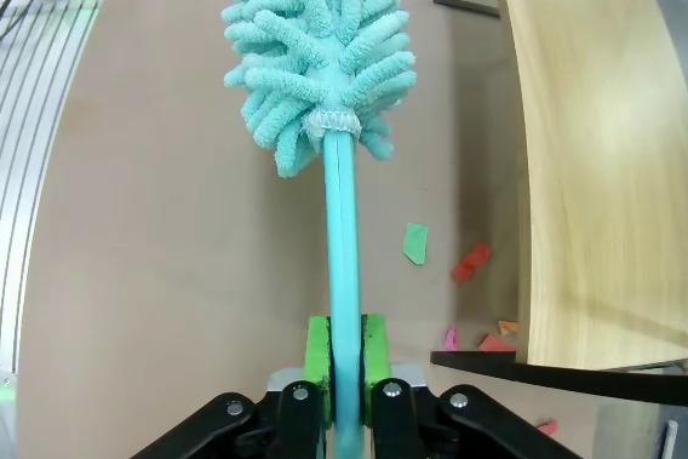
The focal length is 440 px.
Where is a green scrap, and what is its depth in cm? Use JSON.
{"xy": [416, 236], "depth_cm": 39.9}
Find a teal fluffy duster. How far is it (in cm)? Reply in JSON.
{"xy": [316, 21], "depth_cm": 13.8}
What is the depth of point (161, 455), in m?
0.083
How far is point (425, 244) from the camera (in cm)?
39.7
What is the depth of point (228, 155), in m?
0.408
